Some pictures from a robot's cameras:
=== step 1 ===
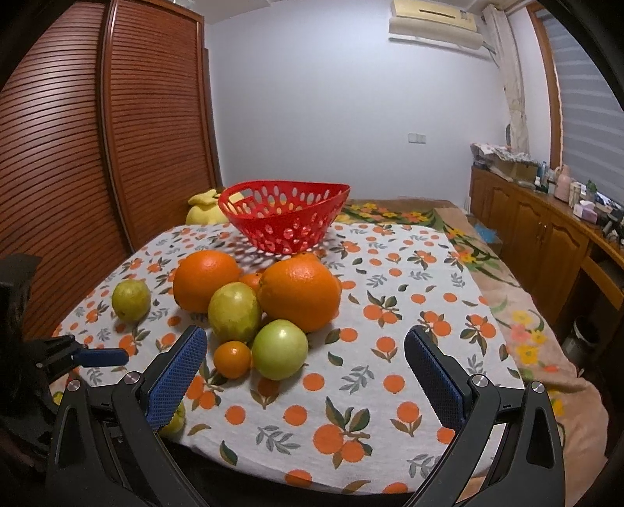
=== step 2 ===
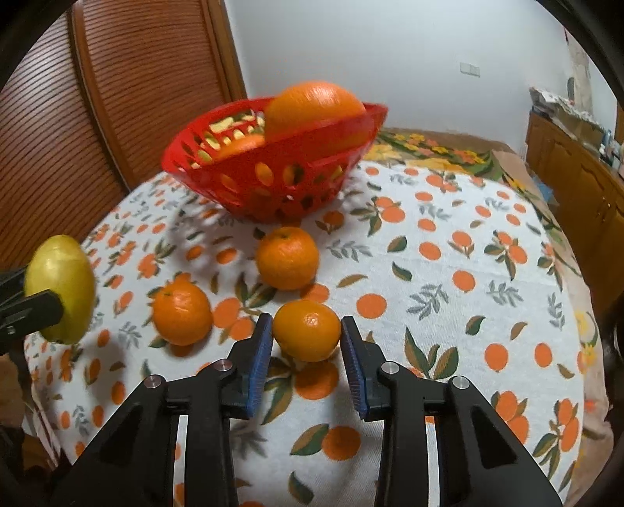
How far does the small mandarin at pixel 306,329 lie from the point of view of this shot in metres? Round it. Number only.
0.11
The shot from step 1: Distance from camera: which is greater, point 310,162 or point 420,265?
point 310,162
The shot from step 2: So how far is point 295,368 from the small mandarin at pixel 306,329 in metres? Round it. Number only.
0.05
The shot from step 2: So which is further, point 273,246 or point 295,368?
point 273,246
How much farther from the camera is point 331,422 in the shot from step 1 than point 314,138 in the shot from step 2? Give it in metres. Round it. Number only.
0.03
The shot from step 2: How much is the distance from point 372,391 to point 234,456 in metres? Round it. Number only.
0.10
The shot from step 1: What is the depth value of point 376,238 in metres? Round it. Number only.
0.46
